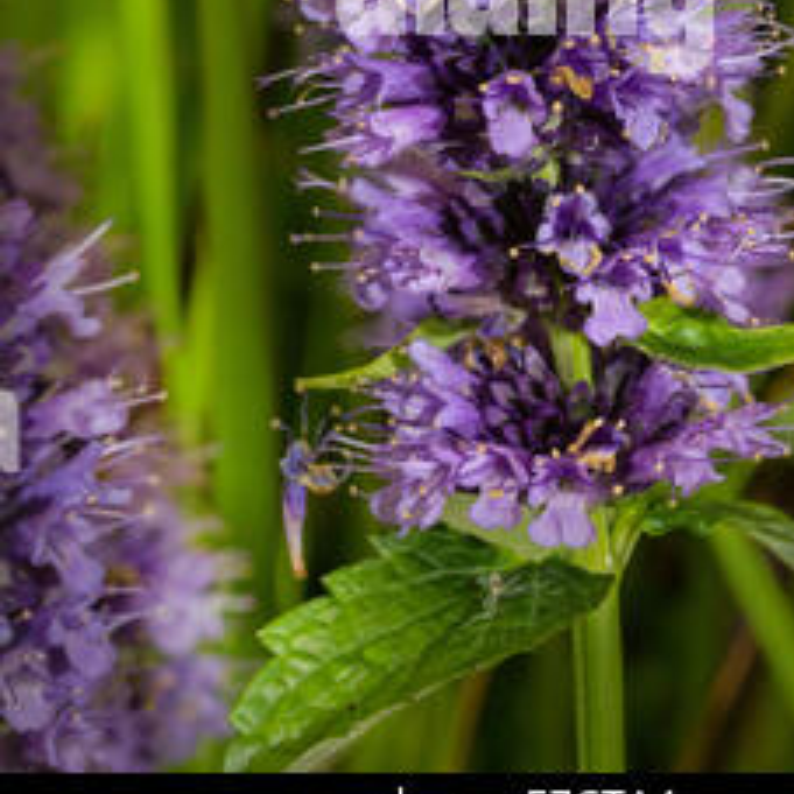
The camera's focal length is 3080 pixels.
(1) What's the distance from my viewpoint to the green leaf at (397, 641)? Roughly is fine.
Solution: 26 cm
